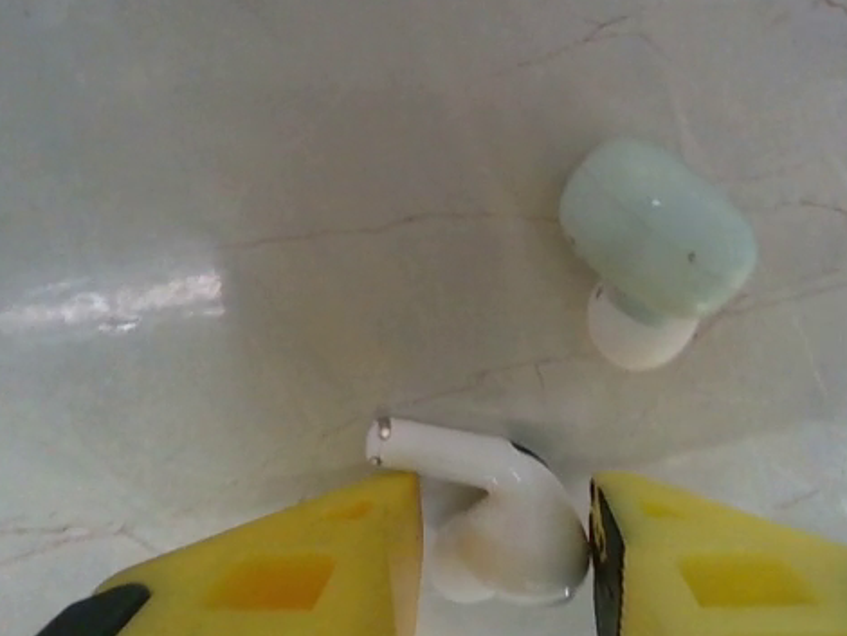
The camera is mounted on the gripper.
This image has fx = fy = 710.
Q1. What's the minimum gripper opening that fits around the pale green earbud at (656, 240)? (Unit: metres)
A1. 0.020 metres.

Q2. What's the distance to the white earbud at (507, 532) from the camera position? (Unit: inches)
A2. 3.6 inches.

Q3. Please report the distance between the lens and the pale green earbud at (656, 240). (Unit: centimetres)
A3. 7.3 centimetres.

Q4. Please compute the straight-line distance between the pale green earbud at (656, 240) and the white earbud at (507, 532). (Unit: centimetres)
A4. 4.4 centimetres.

